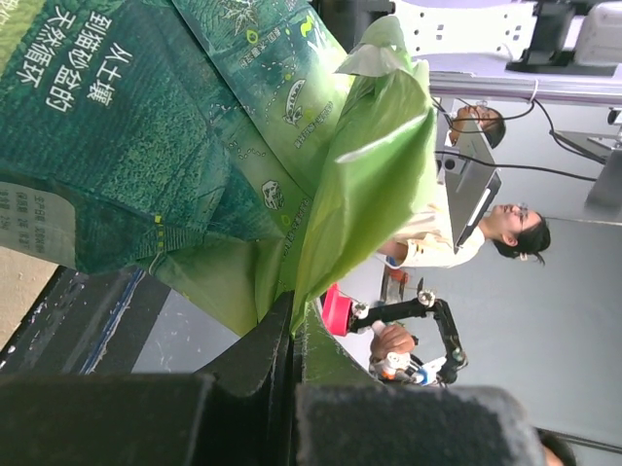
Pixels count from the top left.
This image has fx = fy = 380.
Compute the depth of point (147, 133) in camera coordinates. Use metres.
Point (147, 133) appears at a camera distance of 0.128 metres.

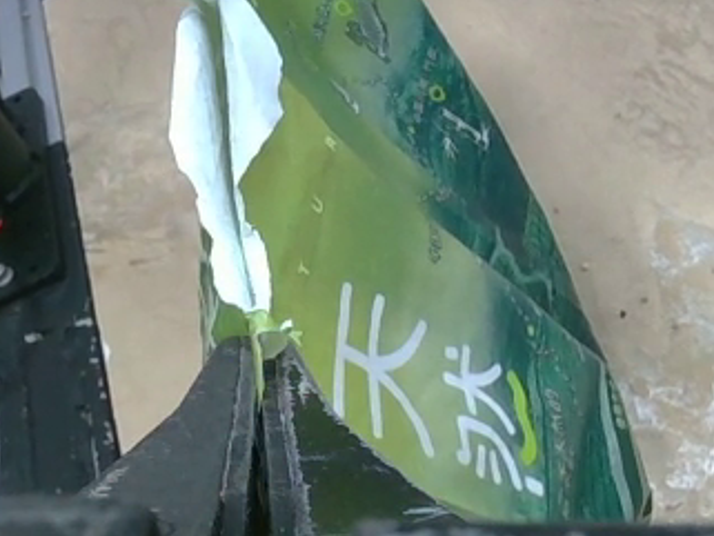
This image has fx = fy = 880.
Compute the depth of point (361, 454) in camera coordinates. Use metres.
Point (361, 454) appears at a camera distance of 0.093 metres.

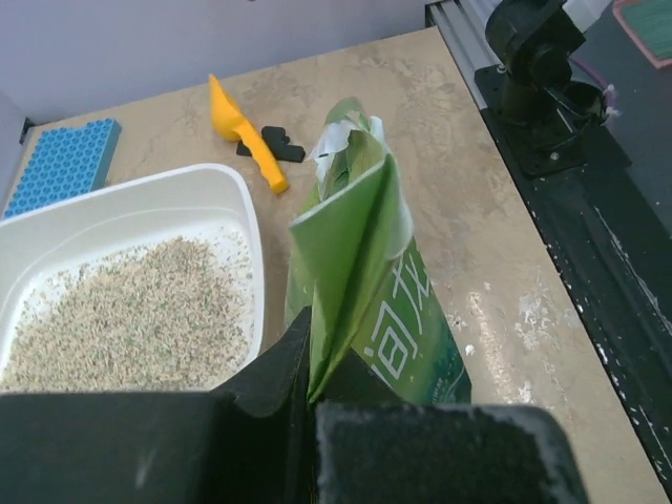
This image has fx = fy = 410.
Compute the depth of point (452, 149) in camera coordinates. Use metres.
Point (452, 149) appears at a camera distance of 0.515 metres.

